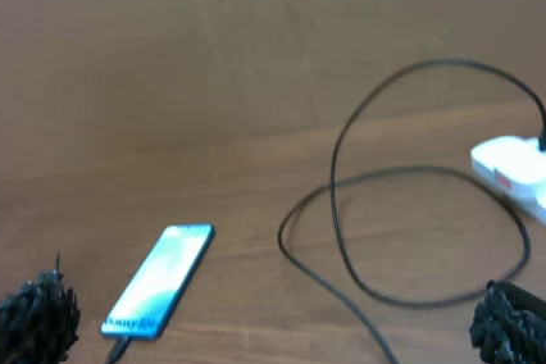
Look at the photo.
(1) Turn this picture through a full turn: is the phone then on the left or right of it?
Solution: left
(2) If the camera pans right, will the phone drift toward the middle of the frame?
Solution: no
